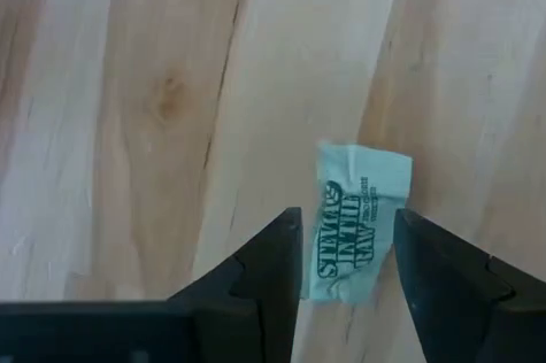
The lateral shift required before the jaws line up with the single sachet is 0.3 centimeters right.
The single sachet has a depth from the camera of 11.3 centimeters.
